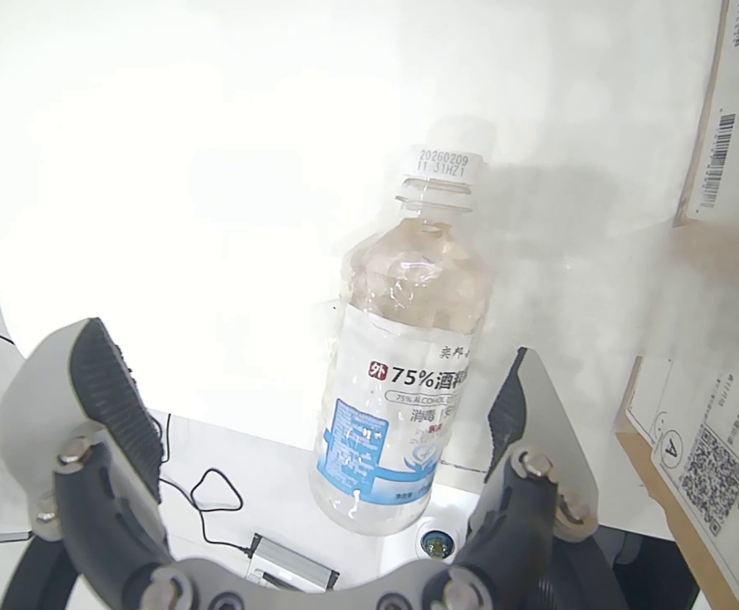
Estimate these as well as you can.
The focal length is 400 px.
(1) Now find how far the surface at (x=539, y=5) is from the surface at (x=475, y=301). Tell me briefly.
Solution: About 12.1 centimetres.
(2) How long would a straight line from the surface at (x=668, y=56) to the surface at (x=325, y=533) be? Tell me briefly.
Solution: That's roughly 119.9 centimetres.
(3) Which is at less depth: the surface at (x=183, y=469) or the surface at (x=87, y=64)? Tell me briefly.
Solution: The surface at (x=87, y=64), I think.
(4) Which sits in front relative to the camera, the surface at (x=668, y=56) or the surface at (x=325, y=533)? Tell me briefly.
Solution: Going with the surface at (x=668, y=56).
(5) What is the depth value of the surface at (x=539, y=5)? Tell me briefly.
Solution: It's 16.9 centimetres away.
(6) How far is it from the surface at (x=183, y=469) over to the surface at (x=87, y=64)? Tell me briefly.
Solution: ~116.5 centimetres
